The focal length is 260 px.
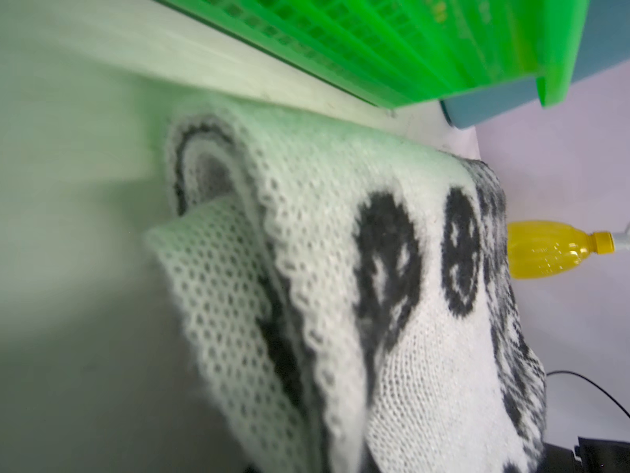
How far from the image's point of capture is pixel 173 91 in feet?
0.27

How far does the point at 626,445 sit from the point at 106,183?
18.20 inches

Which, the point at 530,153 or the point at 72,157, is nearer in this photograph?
the point at 72,157

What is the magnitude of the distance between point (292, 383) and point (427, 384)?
79 millimetres

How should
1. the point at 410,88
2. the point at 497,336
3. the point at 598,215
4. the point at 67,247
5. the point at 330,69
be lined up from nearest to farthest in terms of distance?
the point at 67,247, the point at 330,69, the point at 410,88, the point at 497,336, the point at 598,215

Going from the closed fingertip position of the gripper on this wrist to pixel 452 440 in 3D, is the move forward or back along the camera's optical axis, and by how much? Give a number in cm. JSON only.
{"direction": "forward", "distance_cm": 2.1}

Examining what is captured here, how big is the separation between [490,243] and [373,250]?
167 millimetres

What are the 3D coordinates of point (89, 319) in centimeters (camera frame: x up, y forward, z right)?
(-1.8, 6.4, -5.3)

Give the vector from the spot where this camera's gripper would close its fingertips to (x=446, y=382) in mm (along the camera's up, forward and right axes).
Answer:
(-14, 26, 59)

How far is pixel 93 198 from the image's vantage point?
0.07 meters

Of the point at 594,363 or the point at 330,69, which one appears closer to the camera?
the point at 330,69

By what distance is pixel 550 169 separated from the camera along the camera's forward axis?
46.3 cm

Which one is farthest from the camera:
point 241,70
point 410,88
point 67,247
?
point 410,88

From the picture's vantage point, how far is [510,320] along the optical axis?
22.7cm

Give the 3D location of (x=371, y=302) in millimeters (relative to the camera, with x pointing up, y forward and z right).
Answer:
(-18, 75, 16)

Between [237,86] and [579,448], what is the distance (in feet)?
1.44

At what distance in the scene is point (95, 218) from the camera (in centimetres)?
6.5

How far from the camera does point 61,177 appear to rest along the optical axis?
61 millimetres

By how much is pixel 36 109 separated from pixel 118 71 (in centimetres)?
2.2

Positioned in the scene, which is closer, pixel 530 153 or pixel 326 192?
pixel 326 192

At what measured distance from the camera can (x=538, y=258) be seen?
0.38 metres

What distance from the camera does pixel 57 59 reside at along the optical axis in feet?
0.21

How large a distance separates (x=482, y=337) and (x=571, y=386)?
584 millimetres

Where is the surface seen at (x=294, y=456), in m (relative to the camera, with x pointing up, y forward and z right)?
(-0.044, 0.057, -0.004)

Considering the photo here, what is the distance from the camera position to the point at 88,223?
0.210ft

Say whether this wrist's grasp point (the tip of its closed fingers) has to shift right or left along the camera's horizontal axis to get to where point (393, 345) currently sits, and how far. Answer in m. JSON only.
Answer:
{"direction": "right", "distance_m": 0.027}

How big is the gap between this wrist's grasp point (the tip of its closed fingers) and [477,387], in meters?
0.10
